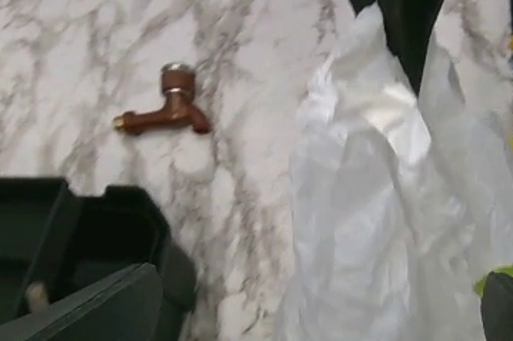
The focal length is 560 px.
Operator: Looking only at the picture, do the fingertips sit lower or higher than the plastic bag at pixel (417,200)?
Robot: lower
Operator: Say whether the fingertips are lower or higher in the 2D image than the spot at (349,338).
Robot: higher
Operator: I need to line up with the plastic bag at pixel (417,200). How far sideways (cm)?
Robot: right: 3.2
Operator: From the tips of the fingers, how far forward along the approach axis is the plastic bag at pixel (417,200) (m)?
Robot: 0.038
